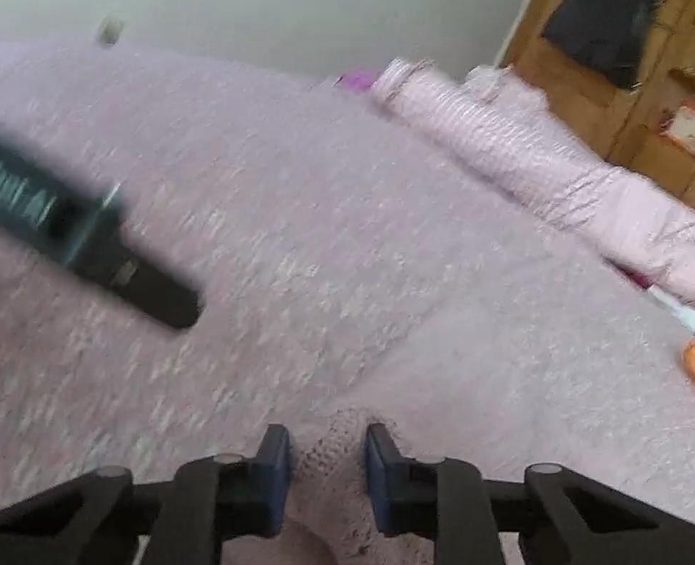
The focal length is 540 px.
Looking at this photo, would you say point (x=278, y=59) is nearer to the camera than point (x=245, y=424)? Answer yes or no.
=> No
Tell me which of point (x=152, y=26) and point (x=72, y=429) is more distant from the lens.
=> point (x=152, y=26)
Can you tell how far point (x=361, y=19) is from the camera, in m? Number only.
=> 2.38
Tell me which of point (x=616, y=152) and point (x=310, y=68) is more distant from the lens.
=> point (x=616, y=152)
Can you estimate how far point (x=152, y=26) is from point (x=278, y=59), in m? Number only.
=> 0.65
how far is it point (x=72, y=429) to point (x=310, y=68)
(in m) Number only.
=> 2.43
